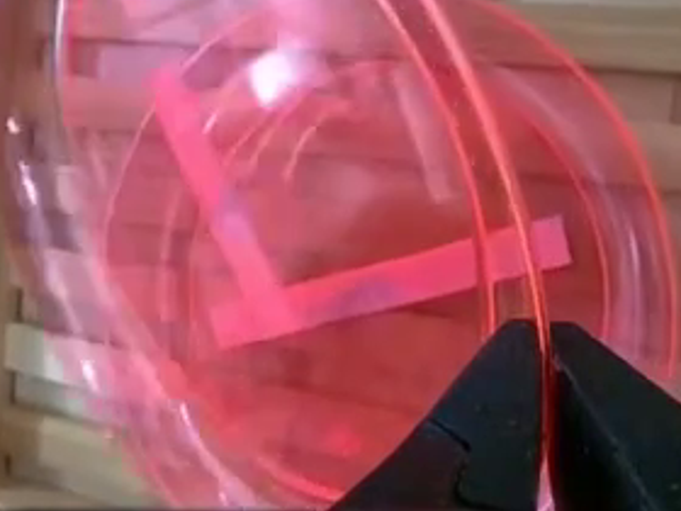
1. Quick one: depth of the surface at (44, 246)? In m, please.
It's 0.258 metres away.
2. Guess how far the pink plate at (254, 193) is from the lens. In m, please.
I'd say 0.206 metres.
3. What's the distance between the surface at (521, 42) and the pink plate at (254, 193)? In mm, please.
About 77 millimetres apart.
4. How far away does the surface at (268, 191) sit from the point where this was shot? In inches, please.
Approximately 8.0 inches.
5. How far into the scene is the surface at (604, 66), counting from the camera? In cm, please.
17.8 centimetres from the camera.
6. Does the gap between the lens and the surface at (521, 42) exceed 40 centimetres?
no
